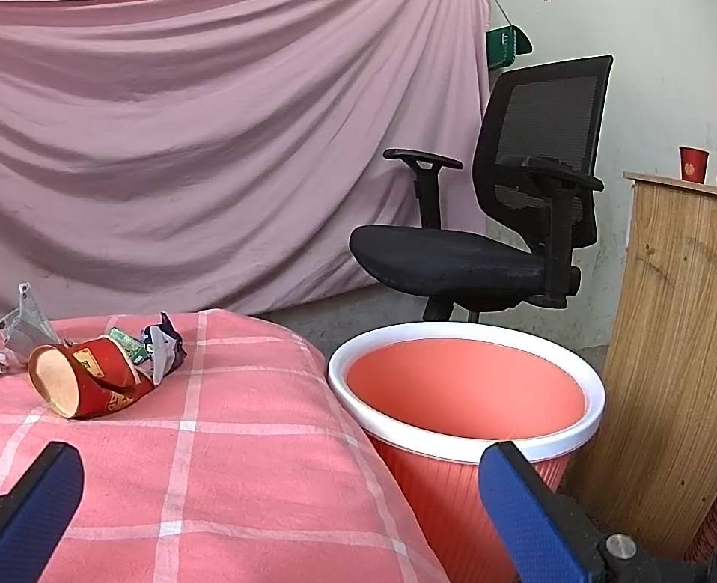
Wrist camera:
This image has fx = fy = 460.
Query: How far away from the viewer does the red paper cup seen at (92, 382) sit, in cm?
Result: 24.4 centimeters from the camera.
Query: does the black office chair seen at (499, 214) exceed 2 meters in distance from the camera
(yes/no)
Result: no
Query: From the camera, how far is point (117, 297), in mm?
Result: About 1088 millimeters from the camera.
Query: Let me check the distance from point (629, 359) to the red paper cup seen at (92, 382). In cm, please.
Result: roughly 89.3 centimeters
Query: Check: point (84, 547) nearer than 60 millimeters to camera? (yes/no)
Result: no
